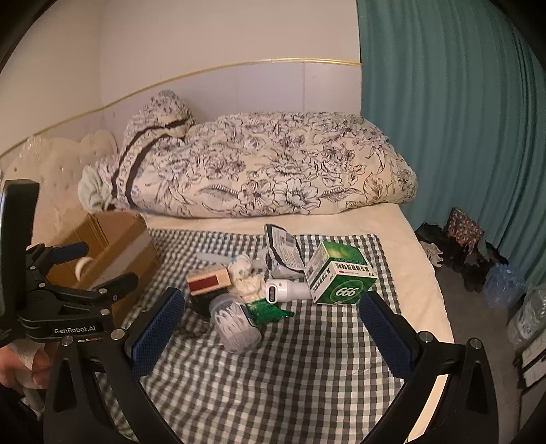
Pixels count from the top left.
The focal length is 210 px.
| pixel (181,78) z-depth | 1.061 m |
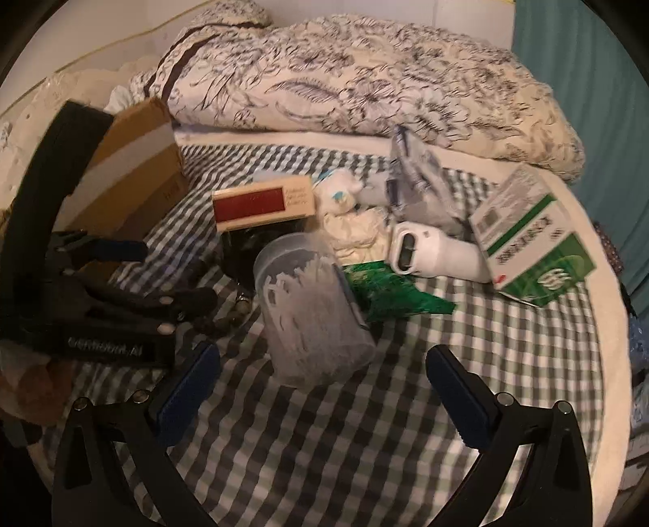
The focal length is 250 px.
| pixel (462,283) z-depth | 0.201 m |
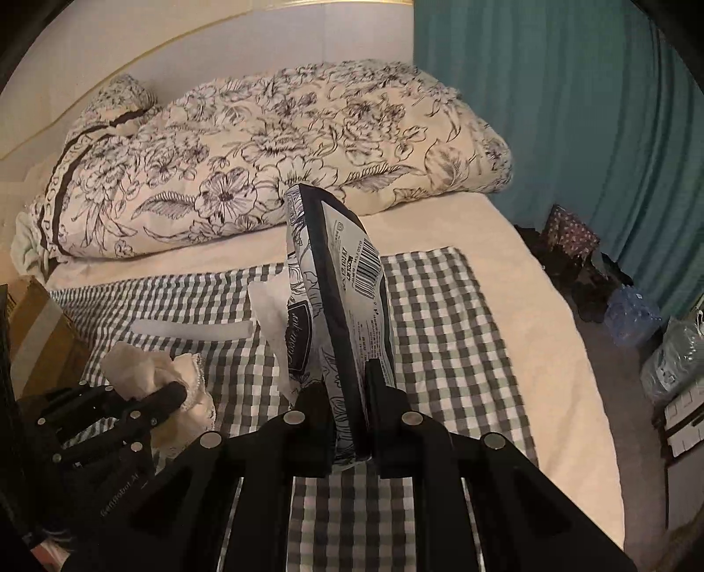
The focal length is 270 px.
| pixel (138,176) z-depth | 0.339 m |
